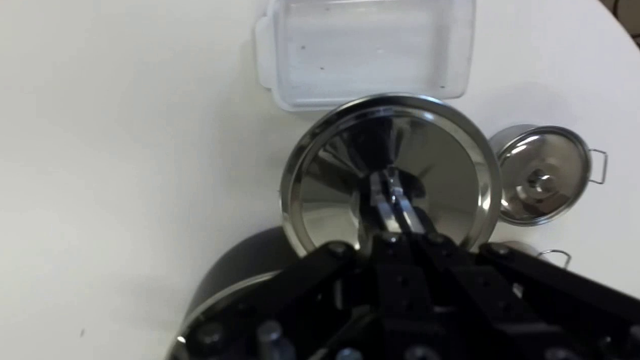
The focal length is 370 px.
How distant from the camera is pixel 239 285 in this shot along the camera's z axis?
29.4 centimetres

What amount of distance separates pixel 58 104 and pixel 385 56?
11.94 inches

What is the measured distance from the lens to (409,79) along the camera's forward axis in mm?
339

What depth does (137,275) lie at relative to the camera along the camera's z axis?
407 mm

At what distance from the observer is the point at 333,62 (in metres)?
0.33

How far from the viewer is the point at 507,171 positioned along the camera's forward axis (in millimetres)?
341

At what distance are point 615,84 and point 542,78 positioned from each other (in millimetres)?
73

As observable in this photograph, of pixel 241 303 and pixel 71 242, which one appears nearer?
pixel 241 303

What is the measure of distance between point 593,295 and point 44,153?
1.410 ft

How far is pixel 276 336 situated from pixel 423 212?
0.09 m

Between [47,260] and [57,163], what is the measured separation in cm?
11.3

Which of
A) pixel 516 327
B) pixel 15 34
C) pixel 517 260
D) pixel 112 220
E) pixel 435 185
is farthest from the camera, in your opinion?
pixel 112 220

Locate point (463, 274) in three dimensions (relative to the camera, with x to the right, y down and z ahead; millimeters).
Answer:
(39, 26, 102)

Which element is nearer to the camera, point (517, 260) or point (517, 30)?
point (517, 260)

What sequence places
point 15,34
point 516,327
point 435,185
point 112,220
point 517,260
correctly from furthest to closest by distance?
point 112,220, point 15,34, point 435,185, point 517,260, point 516,327

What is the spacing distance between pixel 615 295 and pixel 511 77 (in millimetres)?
296

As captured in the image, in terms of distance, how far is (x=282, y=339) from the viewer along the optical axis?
0.09m

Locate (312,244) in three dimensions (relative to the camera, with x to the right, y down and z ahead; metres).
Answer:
(-0.004, 0.033, 0.189)

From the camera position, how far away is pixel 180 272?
0.41 meters

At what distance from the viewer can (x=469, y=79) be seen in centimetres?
34.6

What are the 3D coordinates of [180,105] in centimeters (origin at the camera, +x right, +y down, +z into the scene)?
(-12.9, -6.9, 34.7)

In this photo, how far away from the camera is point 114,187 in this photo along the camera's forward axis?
1.221 ft

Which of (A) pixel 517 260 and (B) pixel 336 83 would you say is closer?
(A) pixel 517 260
